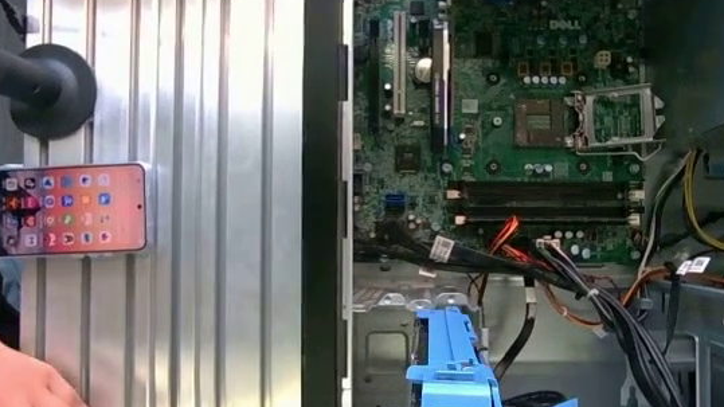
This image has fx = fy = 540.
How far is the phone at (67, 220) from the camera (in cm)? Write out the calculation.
Physical size ~ 7.4 cm
Endpoints: (66, 167), (69, 253)
Size in pixels = sqrt((69 - 66)**2 + (253 - 167)**2) = 86 px
Depth = focal length * physical size / size in pixels = 540 * 7.4 / 86 = 46.5 cm
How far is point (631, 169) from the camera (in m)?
0.444
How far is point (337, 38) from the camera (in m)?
0.292
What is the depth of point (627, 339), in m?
0.364
